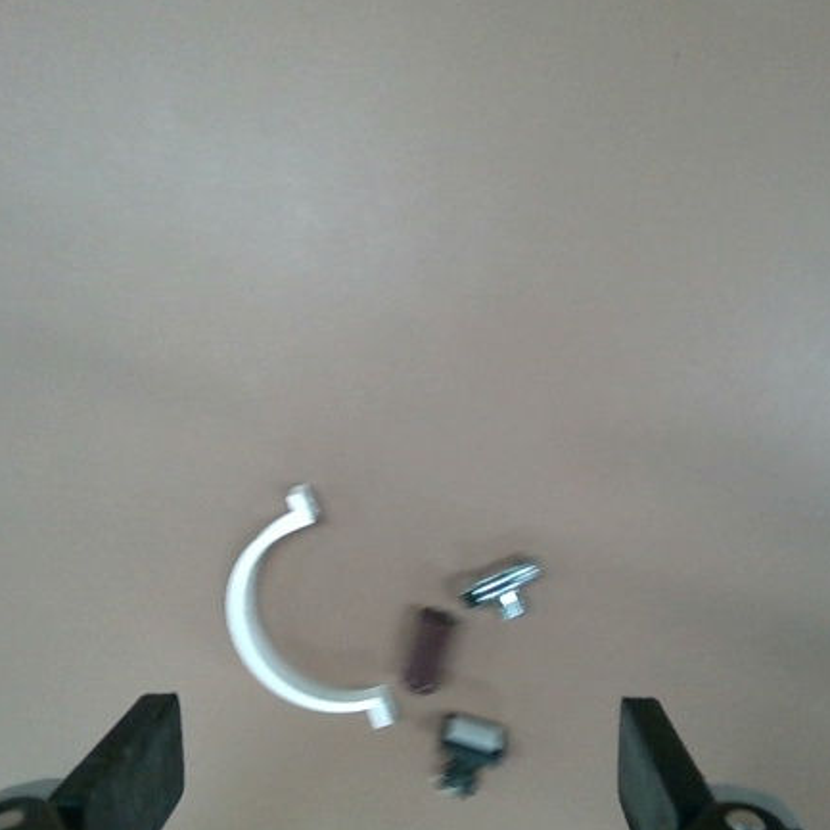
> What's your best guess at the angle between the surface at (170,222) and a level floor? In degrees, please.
Approx. 0°.
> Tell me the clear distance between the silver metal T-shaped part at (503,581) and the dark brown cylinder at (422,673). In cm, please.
Approx. 1.8 cm.
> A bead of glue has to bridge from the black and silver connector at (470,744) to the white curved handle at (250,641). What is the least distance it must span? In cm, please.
Approx. 3.6 cm.
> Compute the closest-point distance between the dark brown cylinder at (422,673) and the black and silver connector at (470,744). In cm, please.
Approx. 3.1 cm.
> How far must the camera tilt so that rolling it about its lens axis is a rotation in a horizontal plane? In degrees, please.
Approx. 10°.
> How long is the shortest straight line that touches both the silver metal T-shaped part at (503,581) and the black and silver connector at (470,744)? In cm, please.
Approx. 9.1 cm.
